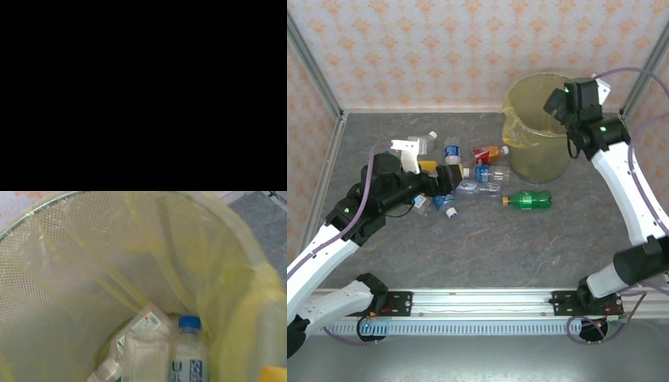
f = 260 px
Query: how far ahead along the gripper direction is the blue-capped bottle at (188, 379)
Result: 18.6 cm
Query: Would the gripper still be short of the bin at (74, 255) after advancing 10 cm in the direction it points?
Result: Yes
Query: What left-right and up-down translation of the end effector aligns it with the blue-capped bottle at (188, 379), leaving depth alone?
Result: 8.5 cm to the right and 19.8 cm down
